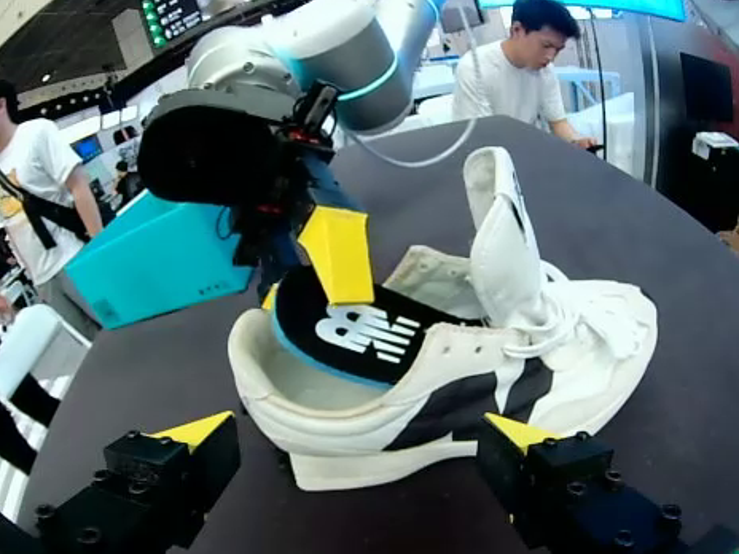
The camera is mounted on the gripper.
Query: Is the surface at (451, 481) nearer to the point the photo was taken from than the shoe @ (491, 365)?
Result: nope
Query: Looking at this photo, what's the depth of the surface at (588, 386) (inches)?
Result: Maybe 6.2 inches.
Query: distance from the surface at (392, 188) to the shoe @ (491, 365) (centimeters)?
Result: Close to 47.2 centimeters.
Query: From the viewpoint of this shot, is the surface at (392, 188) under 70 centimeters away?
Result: yep
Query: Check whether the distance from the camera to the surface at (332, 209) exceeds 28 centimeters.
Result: nope
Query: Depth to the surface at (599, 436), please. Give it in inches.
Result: Roughly 6.6 inches from the viewpoint.
